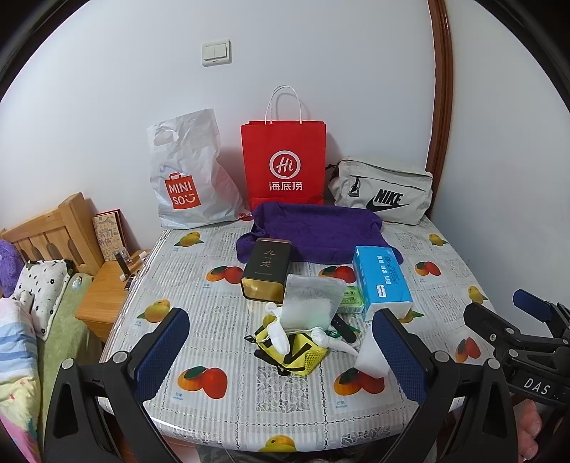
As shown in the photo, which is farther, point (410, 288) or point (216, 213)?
point (216, 213)

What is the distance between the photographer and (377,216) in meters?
0.612

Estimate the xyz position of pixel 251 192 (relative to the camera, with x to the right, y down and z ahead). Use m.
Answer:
(-0.090, -0.164, 0.640)

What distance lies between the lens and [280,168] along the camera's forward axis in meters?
0.585

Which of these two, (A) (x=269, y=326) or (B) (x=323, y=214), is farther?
(B) (x=323, y=214)

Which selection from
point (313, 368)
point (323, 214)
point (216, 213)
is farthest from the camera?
point (323, 214)

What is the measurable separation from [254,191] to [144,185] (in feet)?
1.431

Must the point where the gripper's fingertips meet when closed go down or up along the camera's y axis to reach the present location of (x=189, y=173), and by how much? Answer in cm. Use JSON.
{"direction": "up", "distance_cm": 21.6}

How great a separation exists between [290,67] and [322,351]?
73.9cm

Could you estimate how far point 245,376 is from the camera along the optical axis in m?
0.296

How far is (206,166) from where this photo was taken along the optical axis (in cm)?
49.1

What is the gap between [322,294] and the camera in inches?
12.29

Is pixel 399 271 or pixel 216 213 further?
pixel 216 213

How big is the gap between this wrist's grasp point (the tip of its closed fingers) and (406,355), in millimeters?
79

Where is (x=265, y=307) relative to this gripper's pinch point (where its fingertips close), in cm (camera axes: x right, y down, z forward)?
(-3.0, 7.9, 27.1)

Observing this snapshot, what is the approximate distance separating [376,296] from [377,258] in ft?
0.324

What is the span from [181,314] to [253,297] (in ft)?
1.053

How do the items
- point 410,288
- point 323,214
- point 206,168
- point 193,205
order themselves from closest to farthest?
point 410,288 < point 206,168 < point 193,205 < point 323,214

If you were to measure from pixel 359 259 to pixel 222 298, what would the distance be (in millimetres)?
289

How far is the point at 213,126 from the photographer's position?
1.525ft

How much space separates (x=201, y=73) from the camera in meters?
0.485

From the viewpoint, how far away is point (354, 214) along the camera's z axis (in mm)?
627

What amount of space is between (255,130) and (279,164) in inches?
4.57

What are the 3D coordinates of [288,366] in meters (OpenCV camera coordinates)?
(0.010, 0.177, 0.292)

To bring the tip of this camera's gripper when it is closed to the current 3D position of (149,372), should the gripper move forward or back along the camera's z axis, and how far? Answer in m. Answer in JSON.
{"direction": "back", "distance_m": 0.066}

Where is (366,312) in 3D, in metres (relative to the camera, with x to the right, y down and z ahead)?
(0.153, 0.117, 0.360)

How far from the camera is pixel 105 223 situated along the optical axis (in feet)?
2.282
